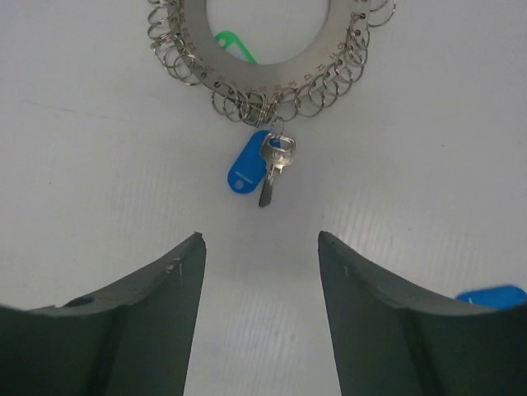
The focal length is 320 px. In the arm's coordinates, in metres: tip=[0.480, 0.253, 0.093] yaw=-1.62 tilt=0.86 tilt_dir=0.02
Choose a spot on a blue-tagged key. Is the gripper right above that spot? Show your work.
Blue-tagged key: pixel (248, 171)
Going straight down, the gripper lands at: (273, 223)
Error right in the image ≈ -0.017 m
Error up in the image ≈ 0.038 m
Image right, in the arm's axes = (cos(yaw), sin(yaw)) = (cos(-1.62), sin(-1.62)) = (-0.049, -0.999)
Image up, in the arm's axes = (-sin(yaw), cos(yaw)) = (0.999, -0.049)
Move = error right · image right + error up · image up = -0.017 · (-0.049, -0.999) + 0.038 · (0.999, -0.049) = (0.039, 0.015) m
New position = tip + move = (0.480, 0.253) + (0.039, 0.015) = (0.519, 0.268) m
Length of the move = √(0.039² + 0.015²) = 0.042 m
Lined up (within 0.02 m)? 0.042 ≥ 0.02, so no
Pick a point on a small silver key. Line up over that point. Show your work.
Small silver key: pixel (277, 152)
Going straight down, the gripper lands at: (273, 223)
Error right in the image ≈ 0.003 m
Error up in the image ≈ 0.051 m
Image right, in the arm's axes = (cos(yaw), sin(yaw)) = (cos(-1.62), sin(-1.62)) = (-0.049, -0.999)
Image up, in the arm's axes = (-sin(yaw), cos(yaw)) = (0.999, -0.049)
Move = error right · image right + error up · image up = 0.003 · (-0.049, -0.999) + 0.051 · (0.999, -0.049) = (0.051, -0.005) m
New position = tip + move = (0.480, 0.253) + (0.051, -0.005) = (0.531, 0.248) m
Length of the move = √(0.051² + (-0.005)²) = 0.051 m
Lined up already (within 0.02 m)? 0.051 ≥ 0.02, so no
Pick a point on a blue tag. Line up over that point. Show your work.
Blue tag: pixel (502, 297)
Going straight down, the gripper lands at: (273, 223)
Error right in the image ≈ 0.159 m
Error up in the image ≈ -0.050 m
Image right, in the arm's axes = (cos(yaw), sin(yaw)) = (cos(-1.62), sin(-1.62)) = (-0.049, -0.999)
Image up, in the arm's axes = (-sin(yaw), cos(yaw)) = (0.999, -0.049)
Move = error right · image right + error up · image up = 0.159 · (-0.049, -0.999) + (-0.050) · (0.999, -0.049) = (-0.058, -0.156) m
New position = tip + move = (0.480, 0.253) + (-0.058, -0.156) = (0.422, 0.097) m
Length of the move = √((-0.058)² + (-0.156)²) = 0.166 m
Lined up already (within 0.02 m)? 0.166 ≥ 0.02, so no
